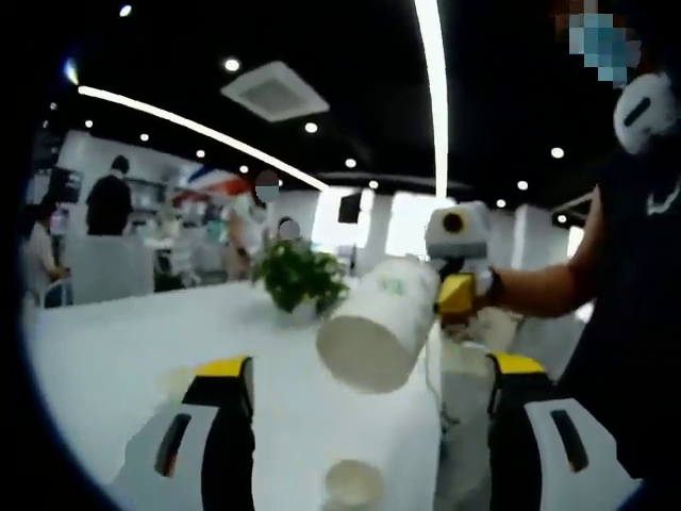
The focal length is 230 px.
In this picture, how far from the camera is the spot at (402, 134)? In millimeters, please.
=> 3126 millimeters
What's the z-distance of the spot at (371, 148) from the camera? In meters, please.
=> 3.772 meters
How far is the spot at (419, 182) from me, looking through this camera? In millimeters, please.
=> 4979 millimeters
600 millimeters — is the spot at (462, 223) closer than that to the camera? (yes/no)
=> yes
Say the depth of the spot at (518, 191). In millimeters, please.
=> 3918 millimeters
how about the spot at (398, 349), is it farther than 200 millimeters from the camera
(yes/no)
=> no
